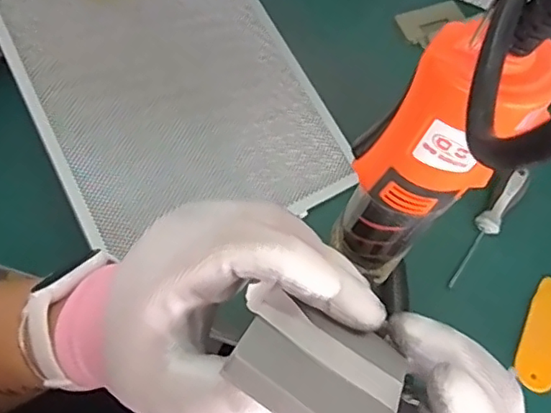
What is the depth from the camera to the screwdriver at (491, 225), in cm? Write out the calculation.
Edges: (510, 171), (451, 288)
True size parallel to the image plane ≈ 13.3 cm
Size in pixels = √((510 - 451)² + (288 - 171)²) = 131 px
Focal length ≈ 570 px
Distance from the camera = focal length × true size / size in pixels = 570 × 13.3 / 131 = 57.9 cm
